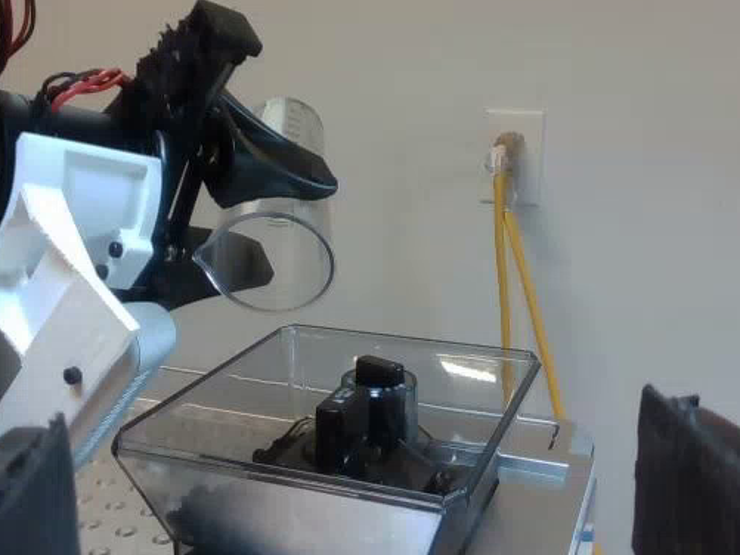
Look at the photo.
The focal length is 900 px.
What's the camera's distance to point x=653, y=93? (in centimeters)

roughly 106.7cm

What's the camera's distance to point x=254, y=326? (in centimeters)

roughly 131.4cm

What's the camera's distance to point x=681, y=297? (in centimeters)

roughly 111.0cm

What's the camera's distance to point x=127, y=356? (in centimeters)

roughly 27.8cm

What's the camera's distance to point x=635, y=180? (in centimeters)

roughly 109.7cm

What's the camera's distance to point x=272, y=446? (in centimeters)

roughly 39.9cm

